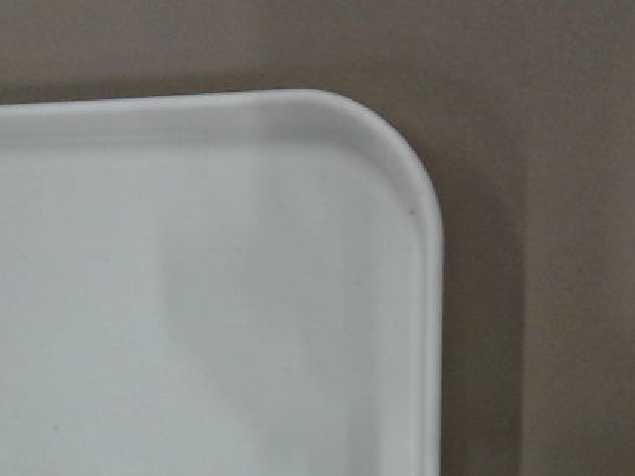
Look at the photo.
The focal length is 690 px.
Looking through the camera, the spot at (49,18) is about 20.3 cm away.
Looking through the camera, the spot at (353,209) is about 16.8 cm away.
Looking through the camera, the spot at (168,232) is about 19.2 cm away.
